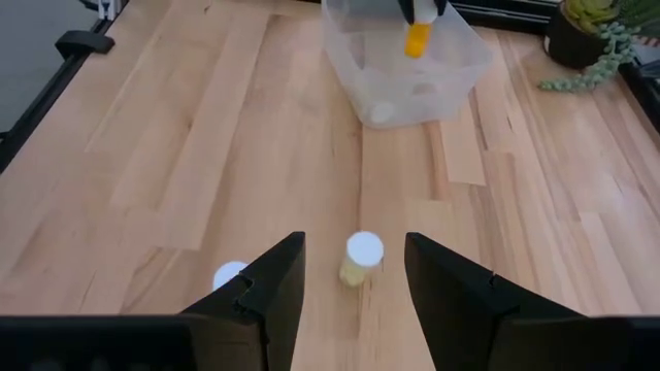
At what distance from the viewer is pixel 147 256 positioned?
0.911ft

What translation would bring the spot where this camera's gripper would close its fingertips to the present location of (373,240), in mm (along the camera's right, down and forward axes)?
(23, 19, 129)

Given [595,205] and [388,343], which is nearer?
[388,343]

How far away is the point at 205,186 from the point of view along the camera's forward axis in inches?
12.55

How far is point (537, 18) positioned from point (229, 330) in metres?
0.65

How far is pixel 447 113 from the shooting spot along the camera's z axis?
387 mm

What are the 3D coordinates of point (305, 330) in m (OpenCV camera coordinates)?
(-0.017, 0.111, 0.259)

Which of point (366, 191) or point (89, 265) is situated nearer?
point (89, 265)

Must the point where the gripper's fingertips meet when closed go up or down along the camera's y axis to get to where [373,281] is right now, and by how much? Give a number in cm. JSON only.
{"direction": "down", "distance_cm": 6.2}

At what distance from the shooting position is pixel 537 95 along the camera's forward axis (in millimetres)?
445

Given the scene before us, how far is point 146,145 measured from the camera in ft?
1.10

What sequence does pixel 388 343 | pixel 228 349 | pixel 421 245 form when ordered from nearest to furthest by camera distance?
pixel 228 349
pixel 421 245
pixel 388 343

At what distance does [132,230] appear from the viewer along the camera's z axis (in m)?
0.29

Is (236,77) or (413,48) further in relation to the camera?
(236,77)

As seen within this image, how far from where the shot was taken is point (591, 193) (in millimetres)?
363

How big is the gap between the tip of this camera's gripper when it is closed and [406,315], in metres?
0.19

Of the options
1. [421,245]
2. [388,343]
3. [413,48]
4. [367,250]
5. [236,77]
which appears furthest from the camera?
[236,77]

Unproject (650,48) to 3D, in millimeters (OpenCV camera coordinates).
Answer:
(432, -186, 445)

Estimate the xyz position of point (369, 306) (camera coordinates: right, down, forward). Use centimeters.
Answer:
(3.5, 9.8, 27.4)

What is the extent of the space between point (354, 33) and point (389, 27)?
0.06 m

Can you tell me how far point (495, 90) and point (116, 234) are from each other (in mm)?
466

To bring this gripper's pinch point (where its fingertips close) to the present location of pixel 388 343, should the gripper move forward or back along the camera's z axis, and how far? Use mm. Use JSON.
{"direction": "forward", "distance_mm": 151}

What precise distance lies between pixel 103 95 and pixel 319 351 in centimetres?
35.1

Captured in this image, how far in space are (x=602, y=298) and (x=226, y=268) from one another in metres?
0.33

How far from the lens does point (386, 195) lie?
334 millimetres

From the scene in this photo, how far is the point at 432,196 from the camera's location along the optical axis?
1.112 feet

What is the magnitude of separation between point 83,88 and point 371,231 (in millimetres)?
353
